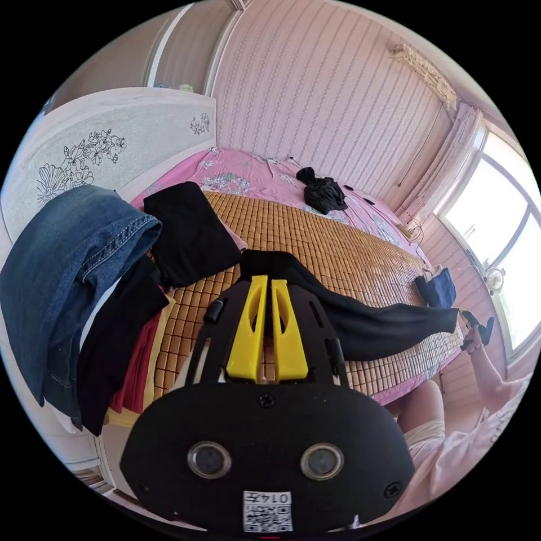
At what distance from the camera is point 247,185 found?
3.003 ft

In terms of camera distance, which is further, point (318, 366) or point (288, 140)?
point (288, 140)

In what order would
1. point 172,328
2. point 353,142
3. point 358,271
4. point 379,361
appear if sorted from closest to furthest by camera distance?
1. point 172,328
2. point 379,361
3. point 358,271
4. point 353,142

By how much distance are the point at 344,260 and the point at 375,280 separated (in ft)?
0.635

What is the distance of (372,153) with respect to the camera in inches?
55.78

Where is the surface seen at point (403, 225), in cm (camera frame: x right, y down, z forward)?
(148.4, -56.7, 138.4)

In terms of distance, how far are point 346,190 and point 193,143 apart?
5.252 feet

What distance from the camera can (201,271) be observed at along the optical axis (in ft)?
1.344

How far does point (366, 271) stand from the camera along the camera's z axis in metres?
0.706

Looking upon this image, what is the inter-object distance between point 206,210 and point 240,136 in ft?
5.402

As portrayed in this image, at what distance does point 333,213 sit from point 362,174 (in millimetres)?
1407

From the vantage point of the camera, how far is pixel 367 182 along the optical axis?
5.794ft

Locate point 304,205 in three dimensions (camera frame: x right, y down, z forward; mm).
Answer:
(199, -446, 940)

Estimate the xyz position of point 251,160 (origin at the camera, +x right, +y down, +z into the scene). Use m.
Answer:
(-0.211, -1.115, 1.300)

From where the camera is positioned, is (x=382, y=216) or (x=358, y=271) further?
(x=382, y=216)

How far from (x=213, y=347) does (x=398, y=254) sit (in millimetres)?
1349

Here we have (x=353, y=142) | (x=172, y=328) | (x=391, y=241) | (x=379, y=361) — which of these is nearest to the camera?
(x=172, y=328)

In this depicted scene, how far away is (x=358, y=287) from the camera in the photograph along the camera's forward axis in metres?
0.620

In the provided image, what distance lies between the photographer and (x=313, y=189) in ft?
3.437

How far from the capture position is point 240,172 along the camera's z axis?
1043 mm

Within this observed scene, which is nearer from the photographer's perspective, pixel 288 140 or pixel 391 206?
pixel 288 140

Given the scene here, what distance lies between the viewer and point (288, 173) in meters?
1.305

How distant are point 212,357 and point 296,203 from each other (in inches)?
39.28
